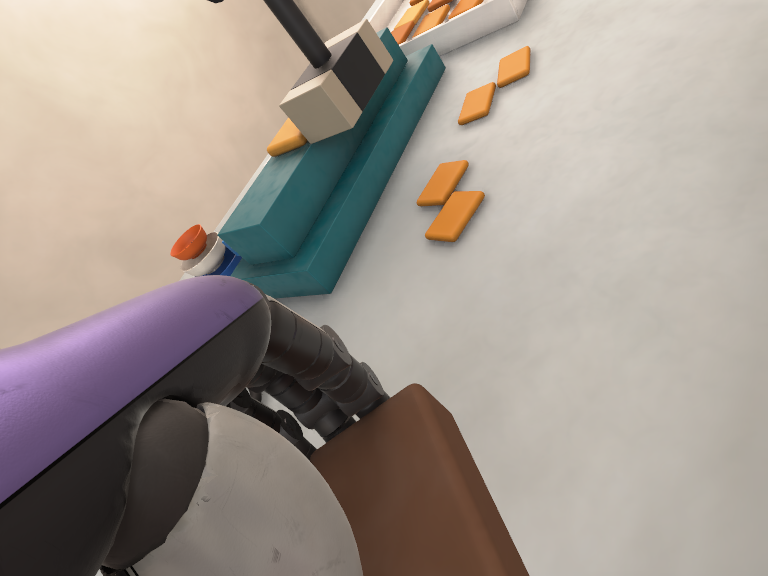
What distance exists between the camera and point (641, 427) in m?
0.403

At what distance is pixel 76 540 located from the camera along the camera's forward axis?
0.296ft

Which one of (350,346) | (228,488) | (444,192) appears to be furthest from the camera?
(444,192)

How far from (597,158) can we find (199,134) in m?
2.479

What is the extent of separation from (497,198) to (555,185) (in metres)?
0.082

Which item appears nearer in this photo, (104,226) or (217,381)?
(217,381)

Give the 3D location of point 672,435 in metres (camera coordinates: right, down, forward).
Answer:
(0.220, 0.113, 0.387)

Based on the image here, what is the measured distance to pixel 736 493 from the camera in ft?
1.122

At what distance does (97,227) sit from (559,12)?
2104 mm

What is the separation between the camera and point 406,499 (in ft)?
0.858

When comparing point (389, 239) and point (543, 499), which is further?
point (389, 239)

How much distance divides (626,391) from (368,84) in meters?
0.608

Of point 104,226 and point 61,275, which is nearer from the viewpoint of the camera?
point 61,275

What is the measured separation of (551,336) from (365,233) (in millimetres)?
416

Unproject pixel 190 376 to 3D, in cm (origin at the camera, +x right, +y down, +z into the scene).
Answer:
(-5.3, 2.4, 13.8)

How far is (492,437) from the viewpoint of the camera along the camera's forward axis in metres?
0.474

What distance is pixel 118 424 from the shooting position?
10.8 centimetres

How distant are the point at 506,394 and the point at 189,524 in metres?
0.419

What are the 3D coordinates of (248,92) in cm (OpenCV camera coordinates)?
(-78.2, -112.9, 292.5)

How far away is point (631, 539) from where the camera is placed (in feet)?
1.183

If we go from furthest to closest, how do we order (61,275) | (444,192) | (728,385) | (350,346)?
1. (61,275)
2. (444,192)
3. (350,346)
4. (728,385)

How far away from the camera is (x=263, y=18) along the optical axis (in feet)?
9.976

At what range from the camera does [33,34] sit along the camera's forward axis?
213.3 centimetres
